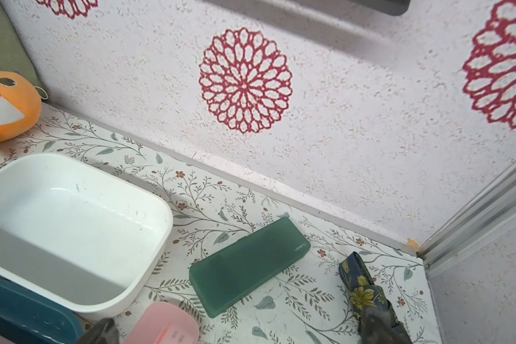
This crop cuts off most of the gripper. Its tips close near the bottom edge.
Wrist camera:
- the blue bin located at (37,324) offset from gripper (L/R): 23.0 centimetres left
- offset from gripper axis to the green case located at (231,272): 1.4 centimetres left; 18.0 centimetres down
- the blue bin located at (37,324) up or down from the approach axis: down
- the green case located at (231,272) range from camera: 37.2 centimetres
